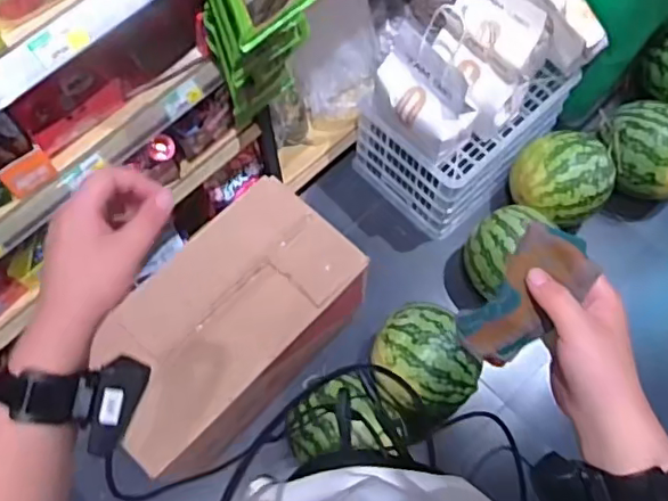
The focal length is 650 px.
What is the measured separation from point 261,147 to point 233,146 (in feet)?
0.423

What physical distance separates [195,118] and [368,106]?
0.599 metres

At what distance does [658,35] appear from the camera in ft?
6.100

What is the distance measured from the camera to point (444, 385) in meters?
1.485

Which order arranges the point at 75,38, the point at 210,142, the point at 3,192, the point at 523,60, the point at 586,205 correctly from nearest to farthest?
1. the point at 75,38
2. the point at 3,192
3. the point at 210,142
4. the point at 523,60
5. the point at 586,205

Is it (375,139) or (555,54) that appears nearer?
(555,54)

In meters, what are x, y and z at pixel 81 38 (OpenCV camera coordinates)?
(-0.328, -0.276, 0.842)

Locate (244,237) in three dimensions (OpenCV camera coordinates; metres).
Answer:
(-0.213, -0.031, 1.542)

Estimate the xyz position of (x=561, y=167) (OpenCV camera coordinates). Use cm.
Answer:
(58.0, -21.1, 165.5)

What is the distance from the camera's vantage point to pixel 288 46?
1.107m

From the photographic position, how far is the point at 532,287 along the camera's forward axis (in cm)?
48.4

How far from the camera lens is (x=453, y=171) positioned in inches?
63.16

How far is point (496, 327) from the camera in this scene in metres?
0.525

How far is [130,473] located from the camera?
131.8 cm

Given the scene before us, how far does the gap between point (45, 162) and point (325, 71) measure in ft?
2.762

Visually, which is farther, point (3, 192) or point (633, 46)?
point (633, 46)

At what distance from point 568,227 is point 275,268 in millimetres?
835

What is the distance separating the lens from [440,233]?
1.844m

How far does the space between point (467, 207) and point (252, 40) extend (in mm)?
1012

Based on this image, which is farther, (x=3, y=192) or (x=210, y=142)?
(x=210, y=142)

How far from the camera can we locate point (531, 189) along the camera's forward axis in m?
1.710

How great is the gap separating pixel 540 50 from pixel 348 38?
483 mm

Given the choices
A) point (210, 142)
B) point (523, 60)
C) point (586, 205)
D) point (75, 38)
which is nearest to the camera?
point (75, 38)
